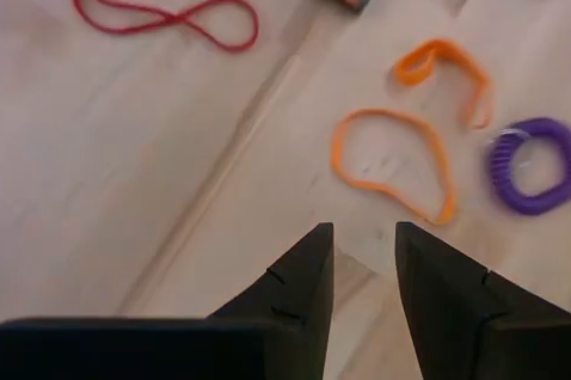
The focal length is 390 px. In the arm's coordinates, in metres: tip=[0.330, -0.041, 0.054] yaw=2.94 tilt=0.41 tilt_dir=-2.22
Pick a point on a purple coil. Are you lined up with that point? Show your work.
Purple coil: at (535, 165)
Where the gripper would land: (325, 212)
Offset right in the picture ≈ 0.109 m
Offset up in the picture ≈ 0.022 m
Picture right, in the arm's axes = (cos(yaw), sin(yaw)) = (cos(2.94), sin(2.94)) = (-0.980, 0.200)
Picture up, in the arm's axes = (-sin(yaw), cos(yaw)) = (-0.200, -0.980)
Move = offset right × picture right + offset up × picture up = 0.109 × (-0.980, 0.200) + 0.022 × (-0.200, -0.980) = (-0.111, 0.000) m
New position = tip + move = (0.330, -0.041) + (-0.111, 0.000) = (0.219, -0.041) m
Distance to move = √((-0.111)² + 0.000²) = 0.111 m
Lined up (within 0.02 m)? 0.111 ≥ 0.02, so no
